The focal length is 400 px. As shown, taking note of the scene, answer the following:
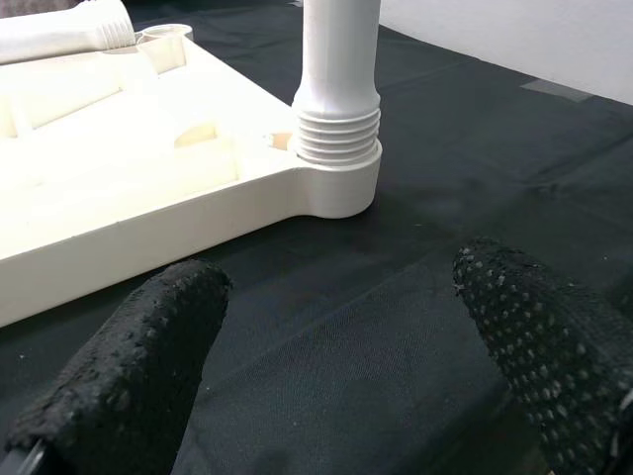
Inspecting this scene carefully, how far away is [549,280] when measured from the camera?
76 mm

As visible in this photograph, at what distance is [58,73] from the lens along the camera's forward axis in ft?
1.184

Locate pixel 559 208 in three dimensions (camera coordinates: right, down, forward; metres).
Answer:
(0.161, -0.019, 0.270)

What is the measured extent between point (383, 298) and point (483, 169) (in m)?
0.155

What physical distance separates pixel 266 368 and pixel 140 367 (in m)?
0.126

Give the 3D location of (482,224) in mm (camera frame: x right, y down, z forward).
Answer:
(104, -8, 258)

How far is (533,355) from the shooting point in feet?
0.241

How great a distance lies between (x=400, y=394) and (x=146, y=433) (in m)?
0.132

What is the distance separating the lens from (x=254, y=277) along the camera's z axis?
22.1 cm

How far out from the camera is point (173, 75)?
1.330ft

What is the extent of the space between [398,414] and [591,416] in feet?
0.380

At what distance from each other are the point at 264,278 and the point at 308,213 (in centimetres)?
5.5

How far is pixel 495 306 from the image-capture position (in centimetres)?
8.5

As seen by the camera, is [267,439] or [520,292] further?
[267,439]

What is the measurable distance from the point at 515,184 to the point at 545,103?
0.167 m

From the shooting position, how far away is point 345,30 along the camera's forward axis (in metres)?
0.197

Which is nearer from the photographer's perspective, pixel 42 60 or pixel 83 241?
pixel 83 241

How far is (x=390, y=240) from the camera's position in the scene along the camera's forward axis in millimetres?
245

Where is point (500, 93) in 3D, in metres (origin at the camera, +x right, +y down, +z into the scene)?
(0.190, -0.151, 0.422)

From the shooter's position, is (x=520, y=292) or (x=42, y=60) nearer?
(x=520, y=292)

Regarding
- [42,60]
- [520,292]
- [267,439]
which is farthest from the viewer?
[42,60]

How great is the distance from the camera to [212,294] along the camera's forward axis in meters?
0.092

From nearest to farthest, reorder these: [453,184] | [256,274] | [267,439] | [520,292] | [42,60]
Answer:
[520,292] → [267,439] → [256,274] → [453,184] → [42,60]
